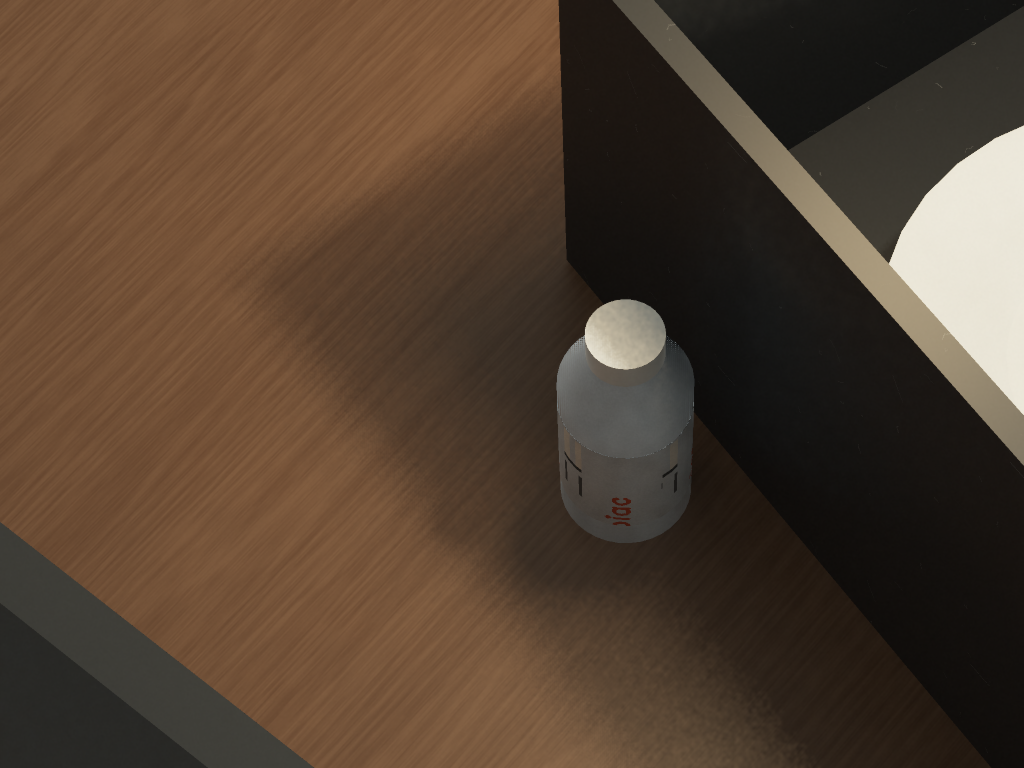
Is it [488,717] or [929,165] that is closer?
[488,717]

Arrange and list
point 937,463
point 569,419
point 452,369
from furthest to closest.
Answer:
point 452,369 > point 569,419 > point 937,463

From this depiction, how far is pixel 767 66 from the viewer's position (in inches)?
55.44

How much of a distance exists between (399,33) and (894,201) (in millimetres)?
227

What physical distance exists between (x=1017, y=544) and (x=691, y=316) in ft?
0.687

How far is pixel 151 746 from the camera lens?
3.513 feet

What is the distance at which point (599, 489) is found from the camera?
135.5 cm

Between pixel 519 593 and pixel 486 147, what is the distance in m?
0.210

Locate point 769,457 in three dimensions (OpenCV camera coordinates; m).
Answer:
(0.100, 0.029, 1.367)

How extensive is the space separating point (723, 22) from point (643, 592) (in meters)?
0.224

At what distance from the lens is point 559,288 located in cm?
144.9

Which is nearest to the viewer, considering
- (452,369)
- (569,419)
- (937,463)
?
(937,463)

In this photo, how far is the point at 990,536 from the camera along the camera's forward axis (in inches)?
47.68

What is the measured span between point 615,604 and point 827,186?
211 mm

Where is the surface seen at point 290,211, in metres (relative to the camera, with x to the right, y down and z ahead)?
(-0.093, -0.072, 1.472)

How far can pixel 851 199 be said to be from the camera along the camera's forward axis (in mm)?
1462

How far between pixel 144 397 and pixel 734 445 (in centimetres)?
24.0

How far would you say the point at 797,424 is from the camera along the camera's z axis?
51.94 inches

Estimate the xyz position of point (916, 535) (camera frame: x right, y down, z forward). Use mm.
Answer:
(146, 55, 1273)

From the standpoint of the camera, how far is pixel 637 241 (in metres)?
1.365

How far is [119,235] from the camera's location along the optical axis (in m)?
1.468
